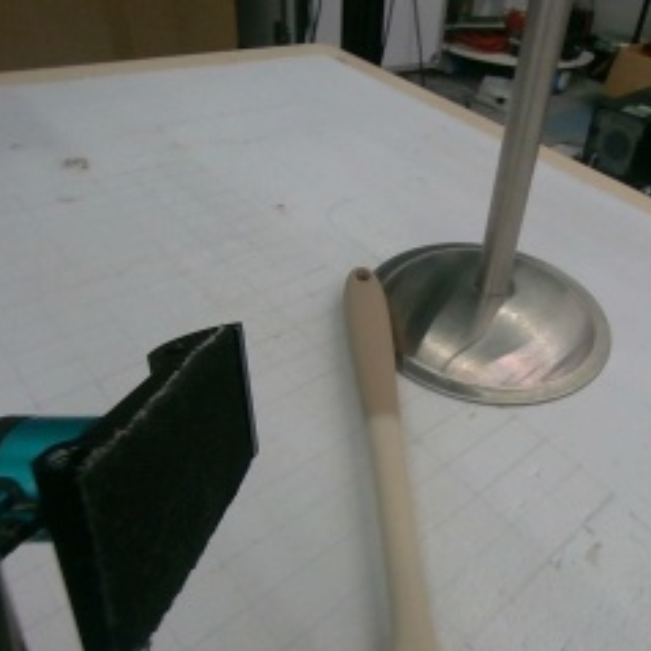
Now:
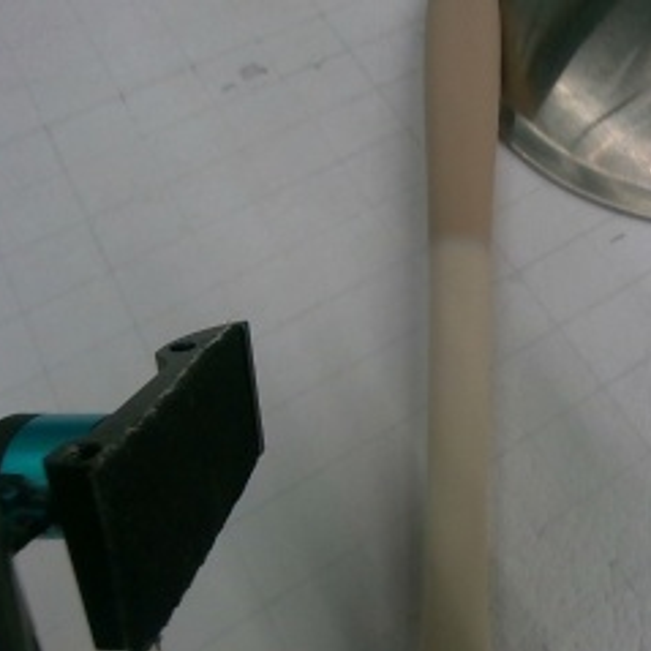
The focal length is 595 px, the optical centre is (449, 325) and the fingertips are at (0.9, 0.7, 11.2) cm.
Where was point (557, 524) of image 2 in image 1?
[463, 573]
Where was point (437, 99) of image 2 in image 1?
[358, 346]
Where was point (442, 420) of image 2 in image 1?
[386, 513]
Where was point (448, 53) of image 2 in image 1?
[361, 322]
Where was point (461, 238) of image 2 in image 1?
[385, 415]
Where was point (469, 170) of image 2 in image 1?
[383, 381]
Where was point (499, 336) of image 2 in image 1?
[412, 474]
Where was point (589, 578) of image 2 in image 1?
[488, 601]
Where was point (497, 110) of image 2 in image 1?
[393, 351]
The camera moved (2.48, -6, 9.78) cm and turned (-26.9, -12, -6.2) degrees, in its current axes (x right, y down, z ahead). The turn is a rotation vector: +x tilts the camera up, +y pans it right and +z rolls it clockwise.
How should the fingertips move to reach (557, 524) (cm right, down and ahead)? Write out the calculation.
Match in image 1: (463, 573)
Lens distortion: small
Without the rotation = (463, 573) rotated by (26.9, 12, 6.2) degrees = (575, 289)
Disparity in y = 289 - 524 = -235 px
Pixels from centre = 289 - 325 = -36 px
Depth = (focal length * move down - pixels from centre * move ahead) / disparity = (595 * (-6) - (-36) * 9.78) / (-235) = (-3570 - (-352.08)) / (-235) = -3217.92 / (-235) = 13.7 cm
Right of the camera = (x - centre x) * depth / focal length = (557 - 449) * 13.7 / 595 = 2.5 cm
Down from the camera = (y - centre y) * depth / focal length = (524 - 325) * 13.7 / 595 = 4.6 cm
Offset = (right, down, depth) - fingertips = (2.5, 4.6, 13.7) - (0.9, 0.7, 11.2) = (1.6, 3.9, 2.5) cm
If I closed now, would that point be between the fingertips? no
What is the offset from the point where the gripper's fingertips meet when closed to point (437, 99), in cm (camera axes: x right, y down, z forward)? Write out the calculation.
Match in image 1: (358, 346)
Lens distortion: small
Without the rotation = (358, 346) rotated by (26.9, 12, 6.2) degrees = (497, 46)
Disparity in x = 497 - 437 = 60 px
Pixels from centre = 497 - 449 = 48 px
Depth = (focal length * move right - pixels from centre * move ahead) / disparity = (595 * 2.48 - 48 * 9.78) / 60 = (1475.6 - 469.44) / 60 = 1006.16 / 60 = 16.8 cm
Right of the camera = (x - centre x) * depth / focal length = (437 - 449) * 16.8 / 595 = -0.3 cm
Down from the camera = (y - centre y) * depth / focal length = (99 - 325) * 16.8 / 595 = -6.4 cm
Offset = (right, down, depth) - fingertips = (-0.3, -6.4, 16.8) - (0.9, 0.7, 11.2) = (-1.2, -7.1, 5.6) cm
If I closed now, would that point be between the fingertips? no
